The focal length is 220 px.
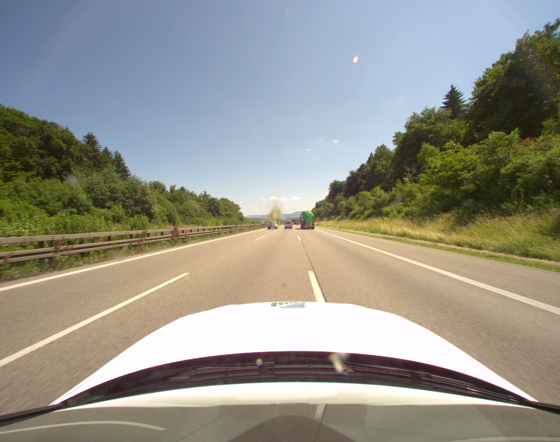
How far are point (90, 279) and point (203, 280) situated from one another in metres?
3.22

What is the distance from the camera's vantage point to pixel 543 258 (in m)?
7.66

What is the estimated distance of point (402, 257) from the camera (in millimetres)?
8644

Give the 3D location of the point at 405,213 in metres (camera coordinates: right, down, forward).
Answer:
(15.24, -0.91, 25.80)

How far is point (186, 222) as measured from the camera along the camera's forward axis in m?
75.4

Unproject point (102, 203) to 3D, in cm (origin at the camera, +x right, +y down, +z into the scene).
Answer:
(-3555, -341, 4445)

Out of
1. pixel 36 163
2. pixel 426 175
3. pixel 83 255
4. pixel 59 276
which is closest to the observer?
pixel 59 276

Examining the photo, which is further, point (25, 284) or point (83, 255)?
point (83, 255)

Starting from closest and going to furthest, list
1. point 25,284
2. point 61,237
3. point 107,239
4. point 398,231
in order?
point 25,284 → point 61,237 → point 107,239 → point 398,231

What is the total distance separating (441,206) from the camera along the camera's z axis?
19.8 meters

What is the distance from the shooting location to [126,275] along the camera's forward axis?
20.6ft

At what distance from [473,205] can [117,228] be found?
23277mm

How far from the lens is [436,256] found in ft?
28.7

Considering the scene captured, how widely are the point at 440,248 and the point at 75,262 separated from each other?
52.1 ft

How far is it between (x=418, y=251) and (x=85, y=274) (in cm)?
1276

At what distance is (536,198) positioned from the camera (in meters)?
11.7

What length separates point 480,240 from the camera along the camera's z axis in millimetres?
11375

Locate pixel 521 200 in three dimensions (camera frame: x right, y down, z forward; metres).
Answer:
(14.34, -1.19, 12.41)

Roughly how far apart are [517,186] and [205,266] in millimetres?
18493

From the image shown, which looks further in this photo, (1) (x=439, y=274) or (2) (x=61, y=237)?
(2) (x=61, y=237)

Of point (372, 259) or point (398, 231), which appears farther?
point (398, 231)

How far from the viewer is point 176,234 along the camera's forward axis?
14714 mm

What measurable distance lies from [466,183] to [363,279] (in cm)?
2023
